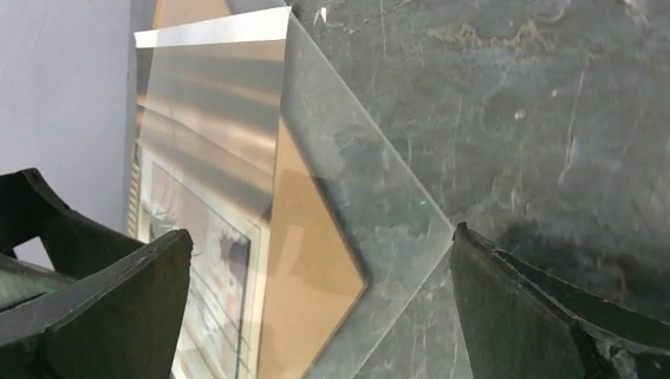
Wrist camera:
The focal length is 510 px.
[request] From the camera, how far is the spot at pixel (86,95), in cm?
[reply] Somewhere near 71.9 centimetres.
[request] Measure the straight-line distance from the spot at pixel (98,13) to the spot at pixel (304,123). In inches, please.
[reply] About 23.2 inches, straight-line.
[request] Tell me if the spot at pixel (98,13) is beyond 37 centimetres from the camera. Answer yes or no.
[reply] Yes.
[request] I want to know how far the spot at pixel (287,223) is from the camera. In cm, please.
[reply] Close to 25.8 centimetres.
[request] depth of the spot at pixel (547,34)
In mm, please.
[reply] 136 millimetres, roughly.
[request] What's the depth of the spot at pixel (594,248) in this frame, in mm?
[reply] Approximately 125 millimetres.
